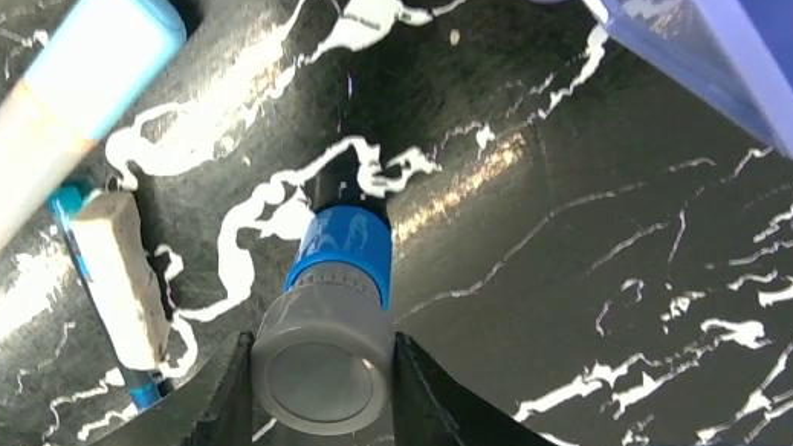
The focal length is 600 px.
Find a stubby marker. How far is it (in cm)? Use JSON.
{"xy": [341, 254], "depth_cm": 15.1}
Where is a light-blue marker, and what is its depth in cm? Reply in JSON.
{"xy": [43, 124], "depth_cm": 15.4}
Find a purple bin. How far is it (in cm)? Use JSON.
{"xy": [723, 2], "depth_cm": 7.4}
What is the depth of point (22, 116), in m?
0.15
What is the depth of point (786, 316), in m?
0.19
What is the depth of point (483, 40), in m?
0.15
